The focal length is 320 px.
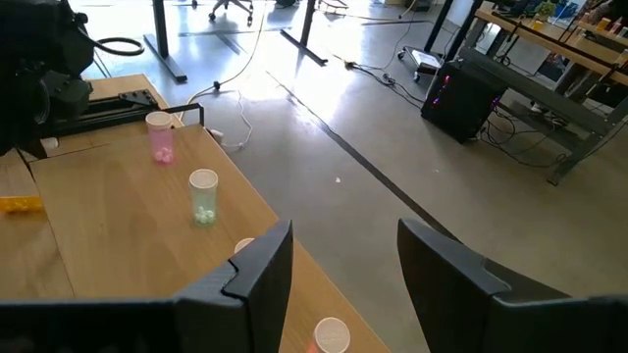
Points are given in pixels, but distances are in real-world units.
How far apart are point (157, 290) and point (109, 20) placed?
330.6 cm

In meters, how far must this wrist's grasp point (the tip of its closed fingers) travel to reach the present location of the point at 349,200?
1.735

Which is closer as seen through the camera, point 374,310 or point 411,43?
point 374,310

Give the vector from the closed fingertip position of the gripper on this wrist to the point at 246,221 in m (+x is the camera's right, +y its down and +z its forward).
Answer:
(-0.093, 0.031, 0.246)

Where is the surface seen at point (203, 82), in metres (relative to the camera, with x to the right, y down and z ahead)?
(-0.880, -0.706, 2.379)

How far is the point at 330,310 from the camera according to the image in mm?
305

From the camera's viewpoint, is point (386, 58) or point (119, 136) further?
point (386, 58)

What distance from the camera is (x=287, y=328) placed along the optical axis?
0.283m

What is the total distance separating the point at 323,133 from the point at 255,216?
1915 mm

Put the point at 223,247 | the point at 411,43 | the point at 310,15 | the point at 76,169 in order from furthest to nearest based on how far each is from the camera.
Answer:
the point at 411,43, the point at 310,15, the point at 76,169, the point at 223,247

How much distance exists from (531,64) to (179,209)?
4.410m

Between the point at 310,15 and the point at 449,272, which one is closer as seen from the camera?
the point at 449,272

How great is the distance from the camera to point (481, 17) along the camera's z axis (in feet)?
8.154

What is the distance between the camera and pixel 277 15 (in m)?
3.700

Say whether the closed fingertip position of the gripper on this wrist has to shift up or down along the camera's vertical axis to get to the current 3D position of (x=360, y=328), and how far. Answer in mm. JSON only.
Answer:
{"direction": "down", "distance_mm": 125}

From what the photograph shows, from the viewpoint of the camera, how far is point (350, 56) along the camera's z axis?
131.11 inches

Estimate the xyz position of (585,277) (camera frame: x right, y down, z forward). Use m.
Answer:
(1.541, 0.591, 1.829)

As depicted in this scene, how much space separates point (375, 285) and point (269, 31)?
2842 millimetres

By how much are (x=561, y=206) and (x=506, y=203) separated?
499 mm

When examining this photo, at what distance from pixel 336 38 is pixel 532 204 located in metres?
2.590

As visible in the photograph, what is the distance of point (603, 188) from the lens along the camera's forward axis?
103.24 inches

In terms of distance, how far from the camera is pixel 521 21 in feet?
7.679

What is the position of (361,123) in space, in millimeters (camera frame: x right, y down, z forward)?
(318, -415, 2463)

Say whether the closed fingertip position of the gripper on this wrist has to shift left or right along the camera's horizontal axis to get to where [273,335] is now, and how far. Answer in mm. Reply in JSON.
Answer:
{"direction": "left", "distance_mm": 22}

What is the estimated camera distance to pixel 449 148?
248.5cm

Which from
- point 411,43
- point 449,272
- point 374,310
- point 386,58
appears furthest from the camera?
point 411,43

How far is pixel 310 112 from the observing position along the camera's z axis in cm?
240.2
